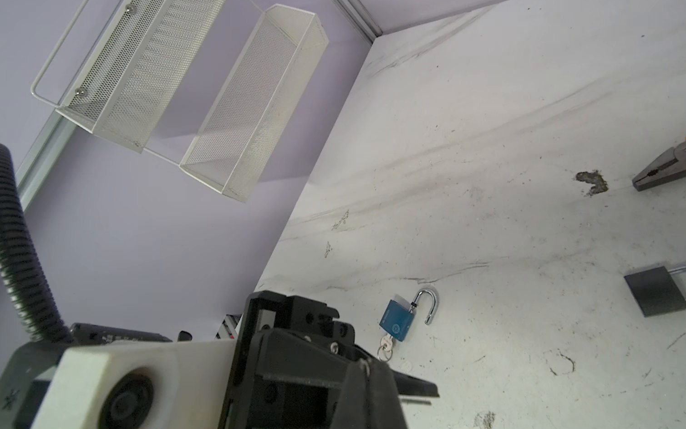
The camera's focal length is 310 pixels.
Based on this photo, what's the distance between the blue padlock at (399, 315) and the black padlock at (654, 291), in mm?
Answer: 244
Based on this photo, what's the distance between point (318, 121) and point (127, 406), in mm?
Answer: 679
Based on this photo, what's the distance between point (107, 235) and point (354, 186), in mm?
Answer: 437
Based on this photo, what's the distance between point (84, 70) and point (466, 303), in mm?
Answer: 620
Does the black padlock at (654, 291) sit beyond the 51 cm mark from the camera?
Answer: No.
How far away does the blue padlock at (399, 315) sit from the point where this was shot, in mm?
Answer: 385
